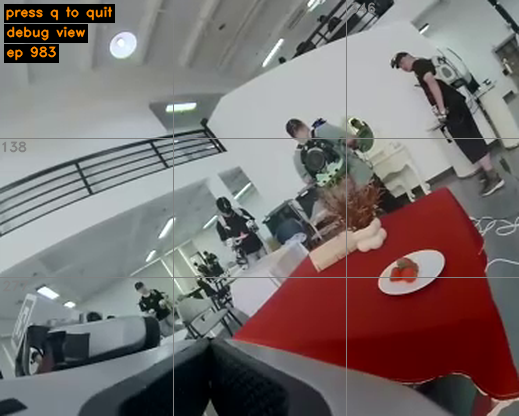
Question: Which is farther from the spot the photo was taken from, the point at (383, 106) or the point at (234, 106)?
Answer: The point at (234, 106).

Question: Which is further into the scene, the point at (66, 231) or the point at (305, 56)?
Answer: The point at (305, 56).

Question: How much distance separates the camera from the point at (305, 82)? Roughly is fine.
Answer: 11 feet.

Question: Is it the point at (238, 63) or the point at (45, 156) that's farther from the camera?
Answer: The point at (238, 63).

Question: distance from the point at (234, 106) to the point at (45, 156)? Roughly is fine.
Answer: 12 feet.

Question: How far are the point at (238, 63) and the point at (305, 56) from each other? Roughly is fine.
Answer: 13 feet.

